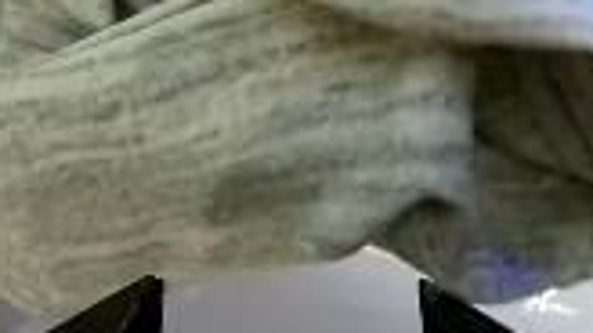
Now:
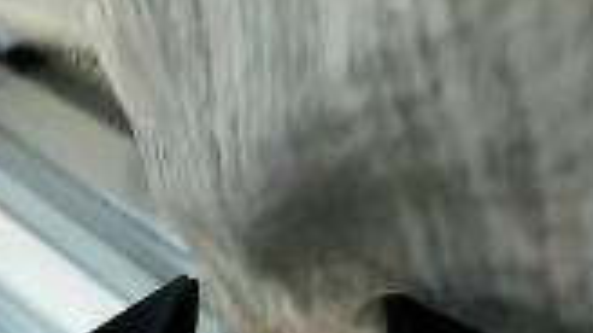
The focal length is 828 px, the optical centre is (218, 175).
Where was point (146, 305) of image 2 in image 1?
on the gripper
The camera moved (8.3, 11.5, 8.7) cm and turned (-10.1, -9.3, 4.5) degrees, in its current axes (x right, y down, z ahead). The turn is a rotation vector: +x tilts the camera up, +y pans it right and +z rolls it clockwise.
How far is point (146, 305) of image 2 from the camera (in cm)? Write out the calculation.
Match in image 1: it moves with the camera, so can't triangulate
Depth by eye ≈ 14.9 cm
